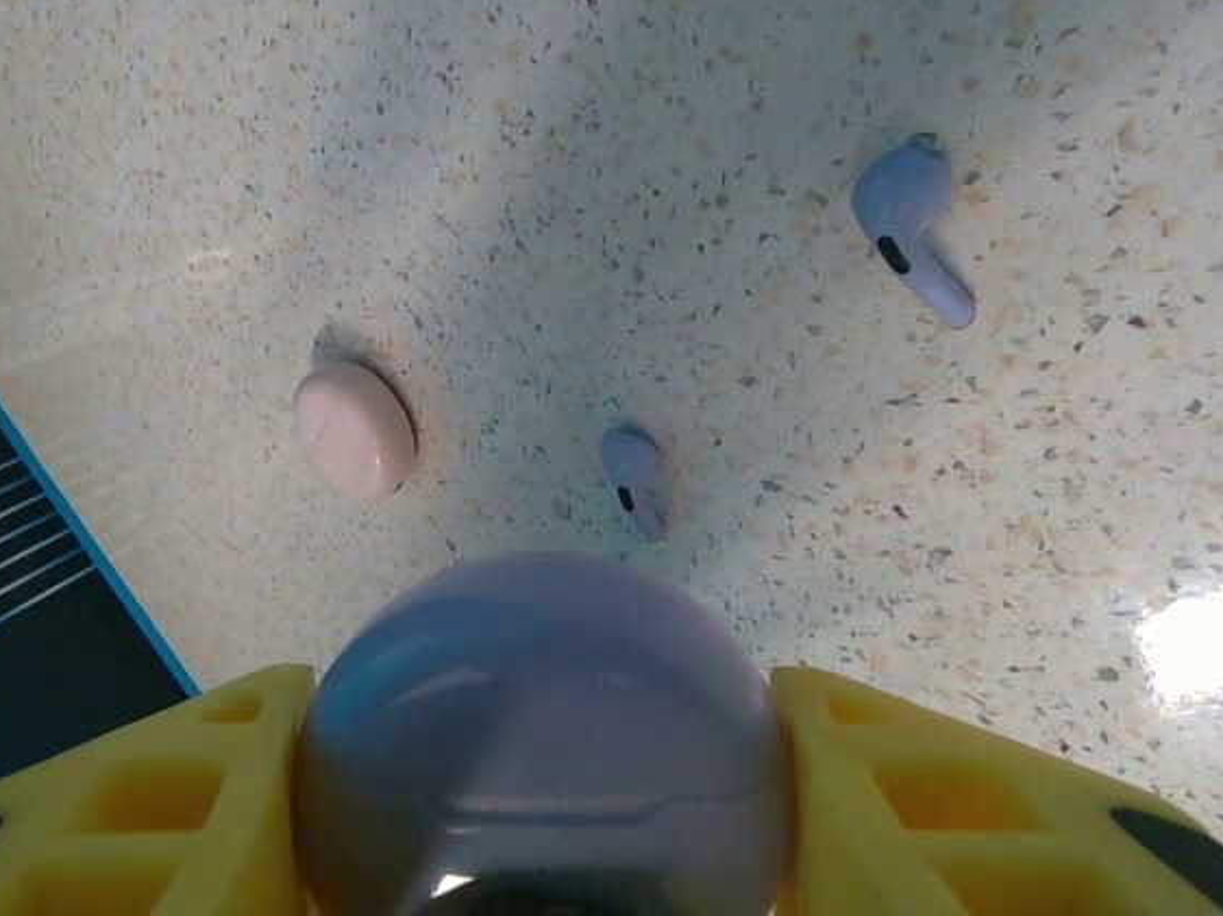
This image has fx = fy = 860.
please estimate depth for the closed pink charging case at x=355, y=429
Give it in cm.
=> 27.4 cm
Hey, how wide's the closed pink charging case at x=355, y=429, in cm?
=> 4.8 cm
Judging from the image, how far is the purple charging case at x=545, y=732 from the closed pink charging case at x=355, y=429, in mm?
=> 212 mm
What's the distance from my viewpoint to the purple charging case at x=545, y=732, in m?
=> 0.072 m
